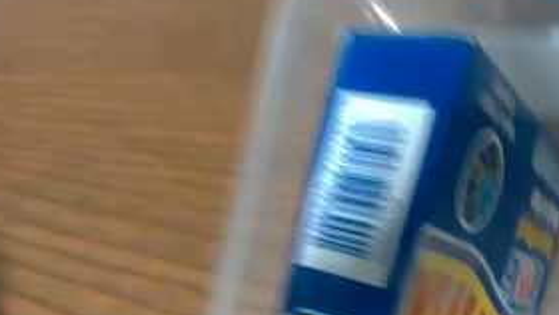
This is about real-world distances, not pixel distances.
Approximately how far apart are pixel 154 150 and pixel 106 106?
3.7 cm

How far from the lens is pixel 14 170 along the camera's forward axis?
32.6 cm

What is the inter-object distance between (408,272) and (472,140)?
0.099ft

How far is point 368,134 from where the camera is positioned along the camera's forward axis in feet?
0.389

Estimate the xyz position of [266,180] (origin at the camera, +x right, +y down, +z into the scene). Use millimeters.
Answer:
(-4, 9, 255)

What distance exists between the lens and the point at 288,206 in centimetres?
24.7

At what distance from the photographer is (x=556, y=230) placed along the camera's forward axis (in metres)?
0.188

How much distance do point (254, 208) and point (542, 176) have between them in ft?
0.390

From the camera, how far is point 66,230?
301mm

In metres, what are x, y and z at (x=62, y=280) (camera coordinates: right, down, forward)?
(-0.095, 0.055, 0.295)

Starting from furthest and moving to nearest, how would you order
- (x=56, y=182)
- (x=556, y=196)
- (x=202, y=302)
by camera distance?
(x=56, y=182) → (x=202, y=302) → (x=556, y=196)

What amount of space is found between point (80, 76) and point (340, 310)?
0.783 feet

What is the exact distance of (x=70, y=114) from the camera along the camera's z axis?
316mm

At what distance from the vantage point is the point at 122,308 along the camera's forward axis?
0.901ft

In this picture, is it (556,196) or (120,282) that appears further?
(120,282)

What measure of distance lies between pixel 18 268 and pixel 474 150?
0.819 ft

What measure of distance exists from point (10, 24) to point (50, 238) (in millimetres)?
118

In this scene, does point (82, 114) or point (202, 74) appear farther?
point (82, 114)

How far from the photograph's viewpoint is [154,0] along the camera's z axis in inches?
12.09

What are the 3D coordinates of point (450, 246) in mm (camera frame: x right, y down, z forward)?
(34, 17, 123)

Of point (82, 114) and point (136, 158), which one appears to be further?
point (82, 114)

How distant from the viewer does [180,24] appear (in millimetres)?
296

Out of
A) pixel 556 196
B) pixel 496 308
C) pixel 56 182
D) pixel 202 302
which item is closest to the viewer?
pixel 496 308
